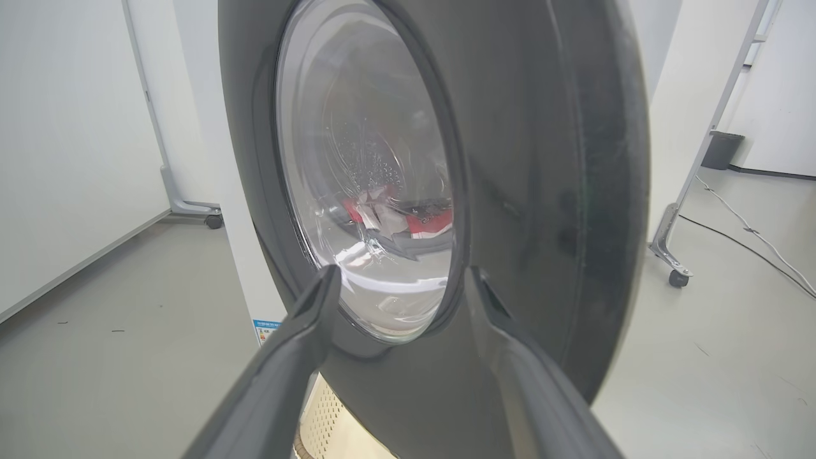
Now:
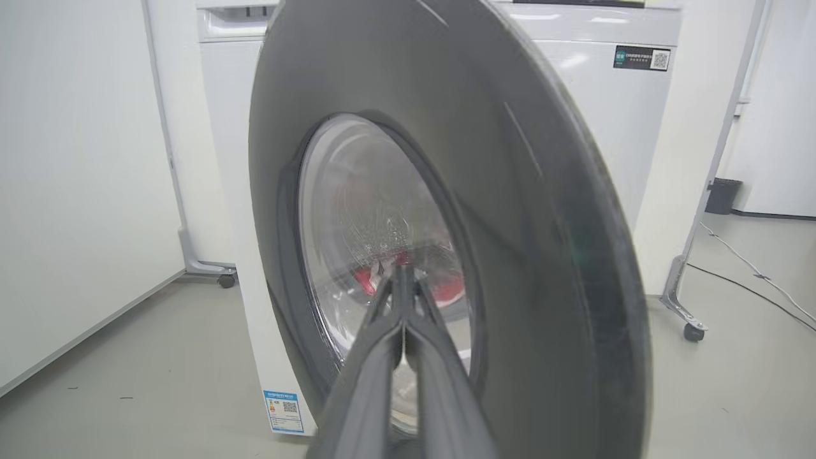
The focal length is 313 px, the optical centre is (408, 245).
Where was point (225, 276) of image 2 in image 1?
[212, 216]
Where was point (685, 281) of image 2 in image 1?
[675, 231]
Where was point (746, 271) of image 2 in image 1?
[737, 224]
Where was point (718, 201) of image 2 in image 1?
[717, 156]
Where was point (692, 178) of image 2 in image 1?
[696, 121]
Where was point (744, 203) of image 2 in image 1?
[743, 158]
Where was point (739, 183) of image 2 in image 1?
[741, 138]
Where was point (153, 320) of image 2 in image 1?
[141, 259]
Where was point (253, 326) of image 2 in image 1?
[237, 255]
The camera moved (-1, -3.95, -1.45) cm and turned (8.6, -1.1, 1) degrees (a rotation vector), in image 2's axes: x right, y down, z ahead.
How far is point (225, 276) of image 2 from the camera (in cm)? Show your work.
In image 1: (212, 216)
Lens distortion: small
Corrected for the turn = (212, 216) rotated by (-8.6, 1.1, -1) degrees = (221, 266)
Disparity in y = 266 - 276 = -10 px
Pixels from centre = 266 - 245 = 21 px
Depth = (focal length * move down - pixels from centre * move ahead) / disparity = (313 * (-3.95) - 21 * (-1.45)) / (-10) = (-1236.35 - (-30.45)) / (-10) = -1205.9 / (-10) = 120.6 cm
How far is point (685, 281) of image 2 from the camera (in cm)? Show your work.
In image 1: (675, 231)
Lens distortion: too large to triangulate
Depth by eye ≈ 134.3 cm
